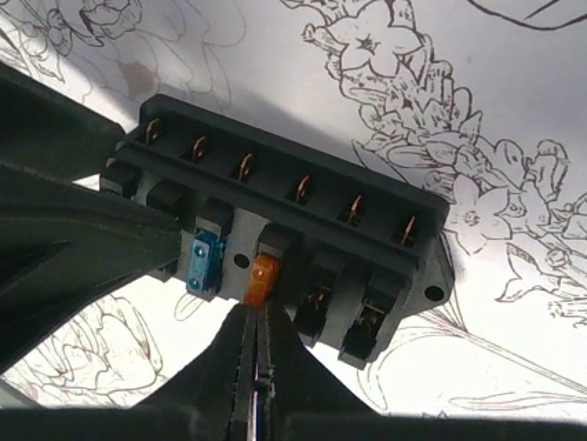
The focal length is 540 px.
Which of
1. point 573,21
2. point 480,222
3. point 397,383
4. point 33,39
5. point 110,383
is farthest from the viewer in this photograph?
point 110,383

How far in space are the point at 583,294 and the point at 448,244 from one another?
38 millimetres

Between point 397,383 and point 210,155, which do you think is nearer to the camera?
point 210,155

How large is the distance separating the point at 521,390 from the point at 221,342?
0.115 meters

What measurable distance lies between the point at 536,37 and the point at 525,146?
0.026 meters

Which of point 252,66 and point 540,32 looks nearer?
point 540,32

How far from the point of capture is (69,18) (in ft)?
0.534

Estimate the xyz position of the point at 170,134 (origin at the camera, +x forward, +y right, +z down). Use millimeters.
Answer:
(156, -36, -25)

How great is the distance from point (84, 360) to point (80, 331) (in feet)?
0.069

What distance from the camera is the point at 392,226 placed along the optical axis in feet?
0.475

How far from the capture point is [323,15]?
13.7 cm

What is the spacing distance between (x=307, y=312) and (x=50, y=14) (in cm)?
11.9

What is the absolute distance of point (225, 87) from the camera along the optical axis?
0.156 meters

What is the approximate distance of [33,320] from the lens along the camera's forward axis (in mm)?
125

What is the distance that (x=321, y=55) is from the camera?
14.2 cm

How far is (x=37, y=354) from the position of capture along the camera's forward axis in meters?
0.272

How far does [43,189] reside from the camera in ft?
0.345

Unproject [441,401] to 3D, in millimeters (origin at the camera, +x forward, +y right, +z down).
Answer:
(189, 52, 63)

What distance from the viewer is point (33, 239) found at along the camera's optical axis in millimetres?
109

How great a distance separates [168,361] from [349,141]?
0.137 metres

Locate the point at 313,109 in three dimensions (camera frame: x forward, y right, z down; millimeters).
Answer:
(151, 5, -30)

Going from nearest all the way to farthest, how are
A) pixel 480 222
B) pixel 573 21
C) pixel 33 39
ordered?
pixel 573 21
pixel 480 222
pixel 33 39
